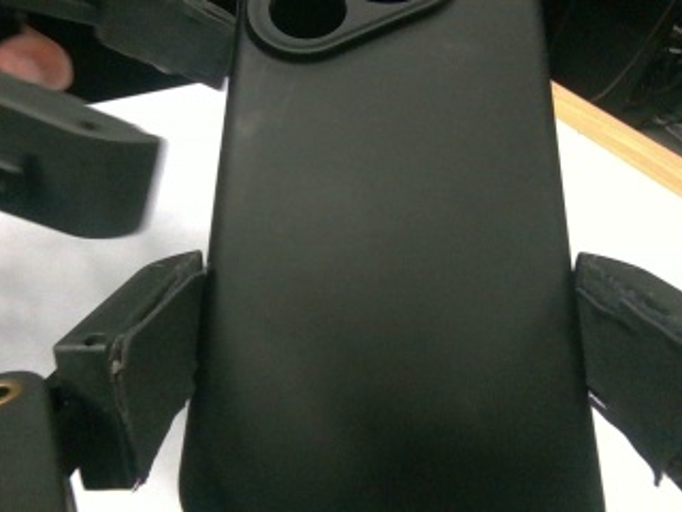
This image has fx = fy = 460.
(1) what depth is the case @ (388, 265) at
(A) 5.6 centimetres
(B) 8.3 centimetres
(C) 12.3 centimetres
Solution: B
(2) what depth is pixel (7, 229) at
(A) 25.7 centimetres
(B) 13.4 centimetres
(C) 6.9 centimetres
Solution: A
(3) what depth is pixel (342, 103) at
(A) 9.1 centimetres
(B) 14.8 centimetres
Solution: A
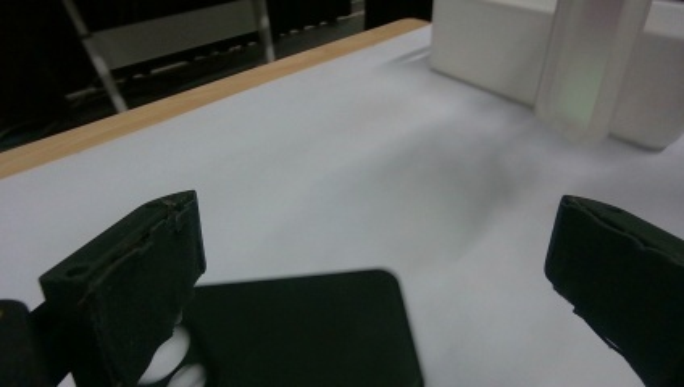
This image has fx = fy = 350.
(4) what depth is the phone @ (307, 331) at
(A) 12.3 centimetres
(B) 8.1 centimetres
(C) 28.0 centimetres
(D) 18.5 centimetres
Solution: D
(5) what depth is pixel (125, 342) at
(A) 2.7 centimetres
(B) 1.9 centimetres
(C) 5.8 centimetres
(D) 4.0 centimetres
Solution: C
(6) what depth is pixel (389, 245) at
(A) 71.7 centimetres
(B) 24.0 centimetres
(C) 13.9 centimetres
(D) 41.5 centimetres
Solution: B
